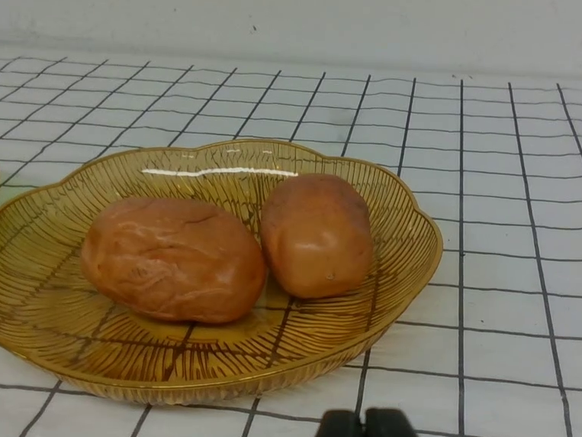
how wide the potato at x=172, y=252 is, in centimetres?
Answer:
The potato at x=172, y=252: about 6.3 centimetres.
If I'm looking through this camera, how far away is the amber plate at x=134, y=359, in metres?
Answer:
0.351 metres or so.
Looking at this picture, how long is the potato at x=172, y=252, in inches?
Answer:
It's about 3.6 inches long.
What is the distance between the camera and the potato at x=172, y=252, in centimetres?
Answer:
That's 33.5 centimetres.
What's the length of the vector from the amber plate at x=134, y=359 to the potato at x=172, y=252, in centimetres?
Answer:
Roughly 6.0 centimetres in a straight line.
